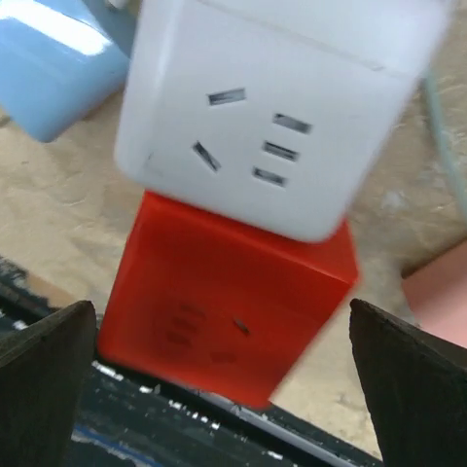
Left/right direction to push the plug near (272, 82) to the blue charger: left.
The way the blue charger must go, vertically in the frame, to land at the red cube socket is down.
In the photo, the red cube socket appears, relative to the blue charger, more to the right.
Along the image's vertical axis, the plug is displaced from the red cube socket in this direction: up.
